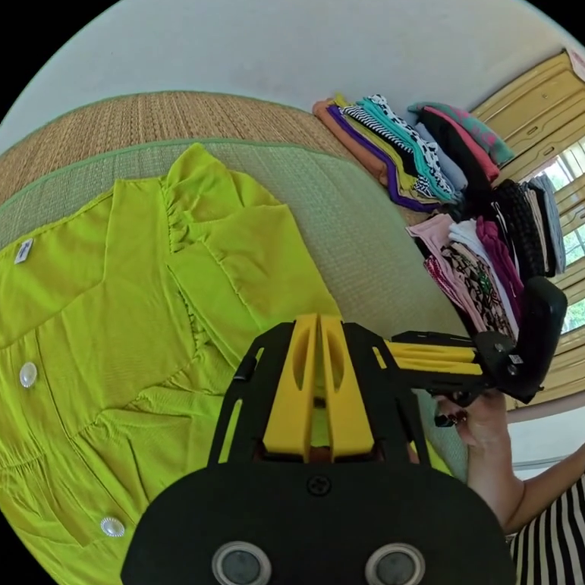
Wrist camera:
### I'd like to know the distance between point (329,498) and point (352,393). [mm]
I get 40 mm.

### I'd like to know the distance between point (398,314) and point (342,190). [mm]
I get 255 mm.

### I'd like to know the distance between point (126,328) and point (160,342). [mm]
I get 29 mm.

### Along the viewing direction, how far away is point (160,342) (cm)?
Maybe 14.4 cm.

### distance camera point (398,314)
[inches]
About 11.6 in from the camera.

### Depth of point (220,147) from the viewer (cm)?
Point (220,147) sits about 29.7 cm away.

